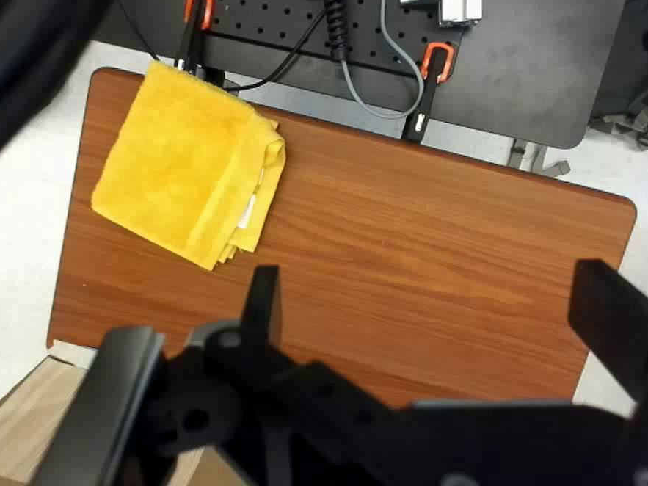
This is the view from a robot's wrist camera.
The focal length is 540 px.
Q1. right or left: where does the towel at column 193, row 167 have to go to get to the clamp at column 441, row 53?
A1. Right.

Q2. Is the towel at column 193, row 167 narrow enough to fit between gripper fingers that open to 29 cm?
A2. Yes.

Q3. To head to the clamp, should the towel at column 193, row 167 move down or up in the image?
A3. Up.

